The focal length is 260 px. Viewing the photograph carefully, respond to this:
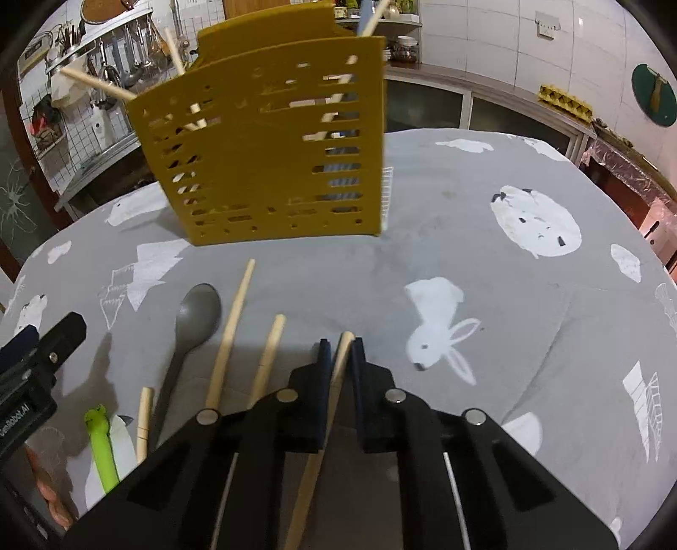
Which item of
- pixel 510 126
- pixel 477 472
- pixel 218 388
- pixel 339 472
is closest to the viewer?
pixel 477 472

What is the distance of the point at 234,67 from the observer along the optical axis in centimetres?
8.8

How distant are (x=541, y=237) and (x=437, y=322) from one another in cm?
13.0

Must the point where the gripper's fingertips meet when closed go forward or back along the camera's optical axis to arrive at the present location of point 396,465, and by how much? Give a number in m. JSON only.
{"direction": "back", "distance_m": 0.040}

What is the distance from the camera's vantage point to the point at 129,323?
0.14 metres

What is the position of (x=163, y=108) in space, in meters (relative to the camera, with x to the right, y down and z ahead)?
(-0.100, -0.096, 0.098)

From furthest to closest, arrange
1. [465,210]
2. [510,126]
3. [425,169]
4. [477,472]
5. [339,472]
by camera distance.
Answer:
[510,126]
[425,169]
[465,210]
[339,472]
[477,472]

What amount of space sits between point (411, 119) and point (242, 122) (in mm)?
1315

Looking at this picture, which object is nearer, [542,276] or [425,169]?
[542,276]

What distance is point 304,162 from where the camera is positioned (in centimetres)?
13.7

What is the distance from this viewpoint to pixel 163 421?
0.10 meters

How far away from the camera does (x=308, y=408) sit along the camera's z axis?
0.08m

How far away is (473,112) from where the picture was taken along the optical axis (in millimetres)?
854

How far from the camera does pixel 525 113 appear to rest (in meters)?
0.66

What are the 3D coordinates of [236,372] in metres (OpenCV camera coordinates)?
(-0.053, 0.049, 0.121)

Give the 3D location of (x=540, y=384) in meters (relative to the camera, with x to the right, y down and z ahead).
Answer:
(0.108, 0.057, 0.100)

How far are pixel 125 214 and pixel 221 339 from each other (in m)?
0.24

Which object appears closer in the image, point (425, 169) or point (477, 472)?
point (477, 472)

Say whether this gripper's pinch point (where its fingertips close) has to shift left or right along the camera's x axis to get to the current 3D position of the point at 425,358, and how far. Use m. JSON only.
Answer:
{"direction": "right", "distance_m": 0.041}

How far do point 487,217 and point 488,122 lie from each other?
3.425 ft

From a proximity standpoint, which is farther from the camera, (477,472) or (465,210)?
(465,210)

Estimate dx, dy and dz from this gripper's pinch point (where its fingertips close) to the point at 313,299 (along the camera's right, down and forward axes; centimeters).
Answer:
(-1.6, -2.4, 1.8)

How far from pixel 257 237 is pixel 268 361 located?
0.10m

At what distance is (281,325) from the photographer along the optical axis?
13.4 centimetres

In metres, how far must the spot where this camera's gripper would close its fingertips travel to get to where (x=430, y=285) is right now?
0.06

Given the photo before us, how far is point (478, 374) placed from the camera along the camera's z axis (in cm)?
11.1

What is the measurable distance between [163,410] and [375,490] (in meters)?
0.12
